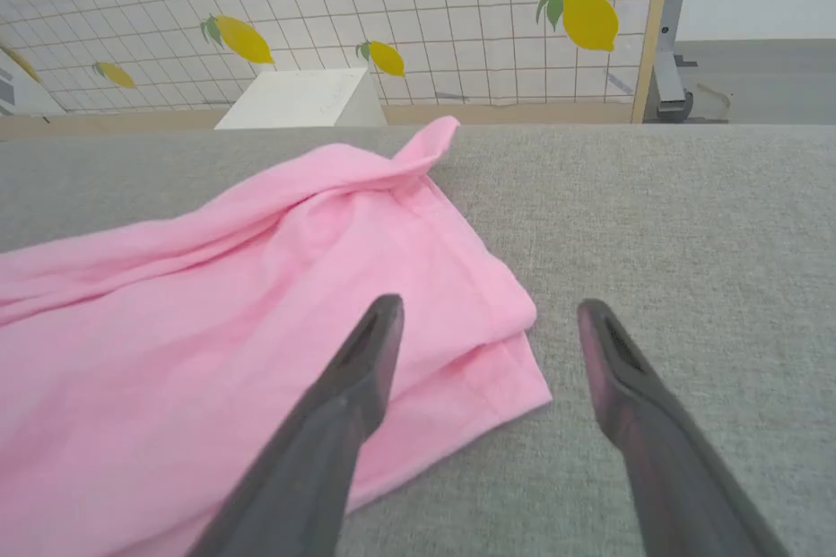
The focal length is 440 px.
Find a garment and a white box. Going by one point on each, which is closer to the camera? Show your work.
Garment: pixel (195, 305), depth ≈ 18.3 cm
White box: pixel (302, 98), depth ≈ 74.8 cm
Compare the depths: 18.3 < 74.8
Answer: garment
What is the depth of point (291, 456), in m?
0.066
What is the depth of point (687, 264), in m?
0.183
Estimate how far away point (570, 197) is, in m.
0.219
